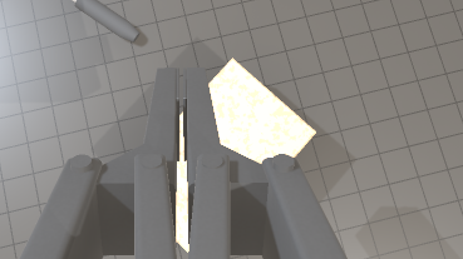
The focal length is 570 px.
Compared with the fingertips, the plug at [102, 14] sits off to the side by four centimetres left.
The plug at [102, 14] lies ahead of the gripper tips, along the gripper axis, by twelve centimetres.
